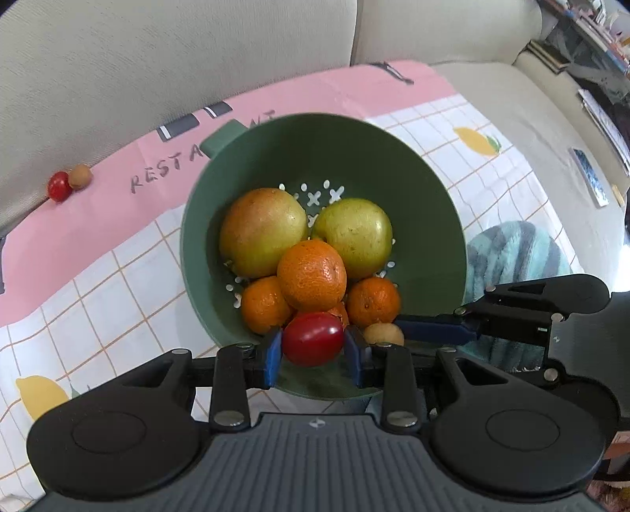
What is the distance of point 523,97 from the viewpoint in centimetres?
48.7

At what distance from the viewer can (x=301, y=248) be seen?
0.184 metres

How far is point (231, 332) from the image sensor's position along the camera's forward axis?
18.0 cm

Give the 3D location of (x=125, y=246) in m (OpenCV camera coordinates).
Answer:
(-0.168, -0.015, 0.215)

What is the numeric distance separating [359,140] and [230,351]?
0.187 metres

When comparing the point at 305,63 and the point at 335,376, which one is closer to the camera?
the point at 335,376

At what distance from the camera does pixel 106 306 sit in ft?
0.646

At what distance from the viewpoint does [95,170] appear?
0.238m

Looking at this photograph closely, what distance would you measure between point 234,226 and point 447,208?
0.530 ft

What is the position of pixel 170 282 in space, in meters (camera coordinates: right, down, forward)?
(-0.119, 0.015, 0.215)

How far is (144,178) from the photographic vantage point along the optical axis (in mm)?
237

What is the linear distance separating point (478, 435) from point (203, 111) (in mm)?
353

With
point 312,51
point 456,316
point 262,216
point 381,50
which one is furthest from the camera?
point 381,50

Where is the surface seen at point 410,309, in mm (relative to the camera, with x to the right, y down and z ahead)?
(76, 38, 231)

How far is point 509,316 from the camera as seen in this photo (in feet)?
0.448

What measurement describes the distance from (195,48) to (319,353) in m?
0.316

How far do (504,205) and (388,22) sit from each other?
33.1 centimetres

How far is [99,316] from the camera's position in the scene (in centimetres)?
19.3

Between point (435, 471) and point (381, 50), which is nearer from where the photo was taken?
point (435, 471)

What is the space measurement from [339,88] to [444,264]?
25.8 cm

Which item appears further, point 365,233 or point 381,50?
point 381,50

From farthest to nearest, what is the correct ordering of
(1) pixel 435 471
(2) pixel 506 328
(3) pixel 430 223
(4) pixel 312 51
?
(4) pixel 312 51, (3) pixel 430 223, (2) pixel 506 328, (1) pixel 435 471

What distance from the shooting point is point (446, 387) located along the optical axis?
7.6 centimetres
